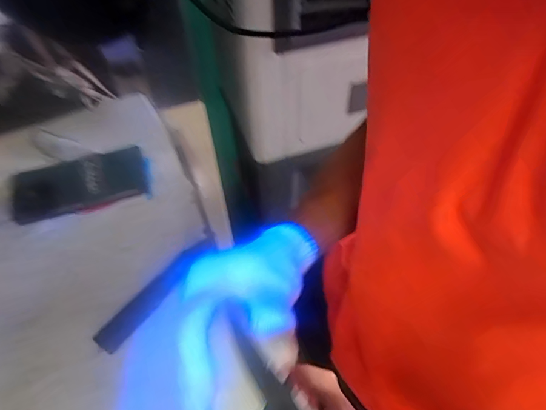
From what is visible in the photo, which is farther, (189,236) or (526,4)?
(189,236)

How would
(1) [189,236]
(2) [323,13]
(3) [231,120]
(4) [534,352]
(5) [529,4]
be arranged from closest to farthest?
1. (5) [529,4]
2. (4) [534,352]
3. (1) [189,236]
4. (2) [323,13]
5. (3) [231,120]

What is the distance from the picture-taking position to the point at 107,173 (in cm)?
52.1

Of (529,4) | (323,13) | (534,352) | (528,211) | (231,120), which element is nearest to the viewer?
(529,4)

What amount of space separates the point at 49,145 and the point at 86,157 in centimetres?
4.7

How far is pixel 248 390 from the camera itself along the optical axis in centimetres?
24.7

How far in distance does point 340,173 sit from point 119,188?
0.971 ft

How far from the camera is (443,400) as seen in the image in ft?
1.039

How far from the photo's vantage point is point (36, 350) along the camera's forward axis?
396 millimetres

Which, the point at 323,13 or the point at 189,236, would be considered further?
the point at 323,13

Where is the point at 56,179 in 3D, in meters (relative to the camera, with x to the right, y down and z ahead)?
(-0.290, -0.034, 0.516)

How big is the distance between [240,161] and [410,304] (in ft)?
2.032

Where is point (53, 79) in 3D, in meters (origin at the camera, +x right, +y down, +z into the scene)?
(-0.239, -0.136, 0.421)

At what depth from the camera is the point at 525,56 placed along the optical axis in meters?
0.172

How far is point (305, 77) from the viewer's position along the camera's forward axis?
0.747 metres

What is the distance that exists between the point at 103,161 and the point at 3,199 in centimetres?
13.1

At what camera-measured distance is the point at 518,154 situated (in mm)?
186

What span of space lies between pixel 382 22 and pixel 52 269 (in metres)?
0.438

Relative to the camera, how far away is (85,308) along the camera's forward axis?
425 mm

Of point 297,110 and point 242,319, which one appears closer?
point 242,319

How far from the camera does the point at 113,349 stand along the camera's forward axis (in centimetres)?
38.9

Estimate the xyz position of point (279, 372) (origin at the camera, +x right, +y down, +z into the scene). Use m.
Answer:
(0.004, 0.108, 0.241)

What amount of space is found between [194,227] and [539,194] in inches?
15.01
